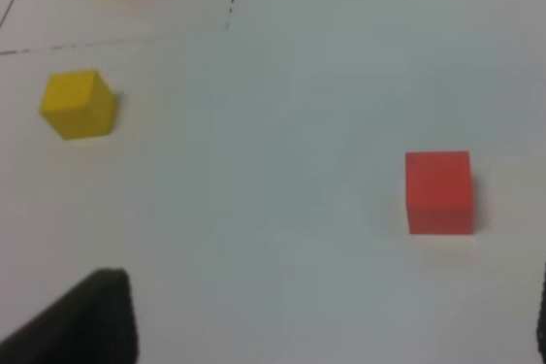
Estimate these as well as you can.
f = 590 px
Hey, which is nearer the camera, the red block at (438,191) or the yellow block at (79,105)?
The red block
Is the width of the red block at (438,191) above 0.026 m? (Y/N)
Y
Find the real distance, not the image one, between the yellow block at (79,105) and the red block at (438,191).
0.281 m
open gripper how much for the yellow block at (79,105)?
0.062 m
